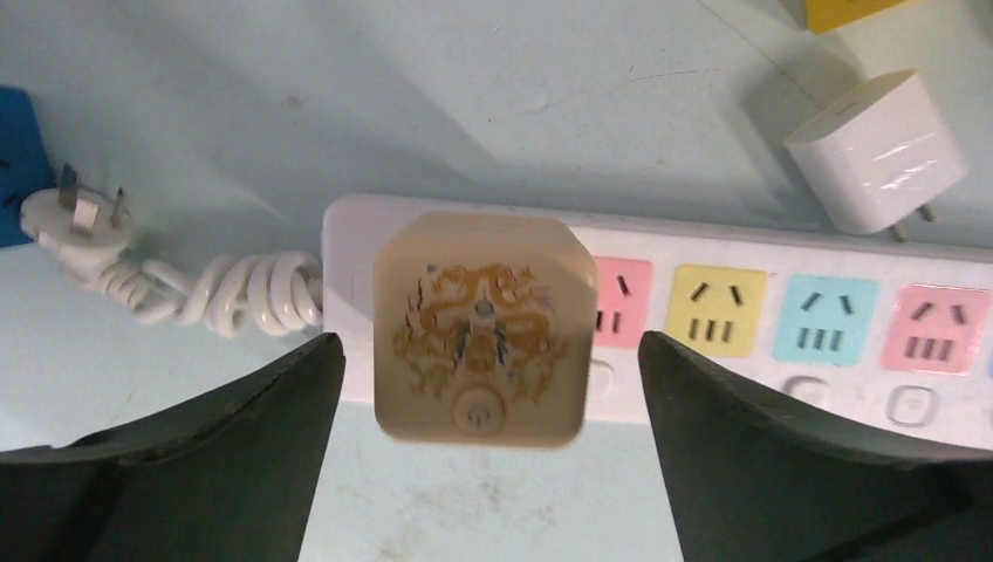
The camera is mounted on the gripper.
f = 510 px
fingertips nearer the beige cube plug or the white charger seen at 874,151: The beige cube plug
